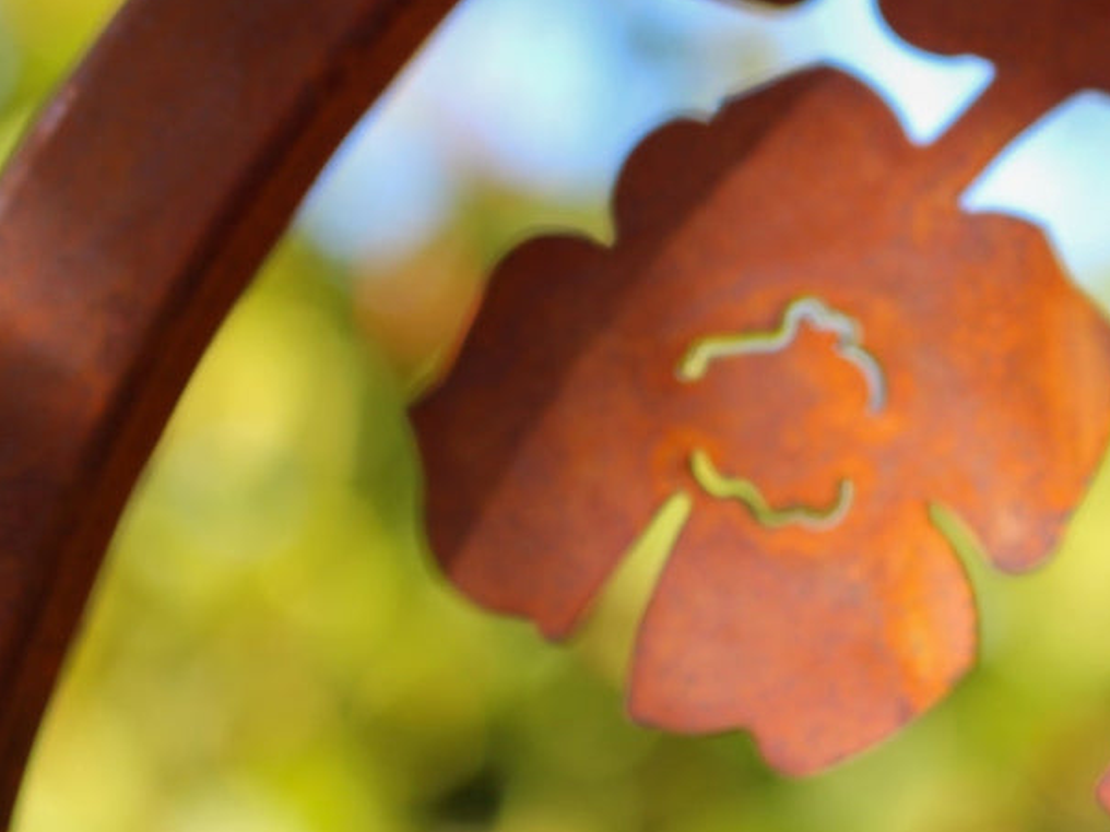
From this vantage point, how far off is the spot at pixel (862,469)?
approx. 11.8 inches
Please give distance of the flower petal located at (802,631) from the spot at pixel (93,213).
approx. 3.1 inches
Straight-line distance, the spot at pixel (862,469) to the spot at pixel (797,628)?
approx. 0.7 inches
What distance is the flower petal located at (802,631) from the camera at?
approx. 11.7 inches
how far away is the spot at pixel (797,628) from the camera in this shot
approx. 11.7 inches
Range to the spot at pixel (1011,489)?
approx. 11.7 inches
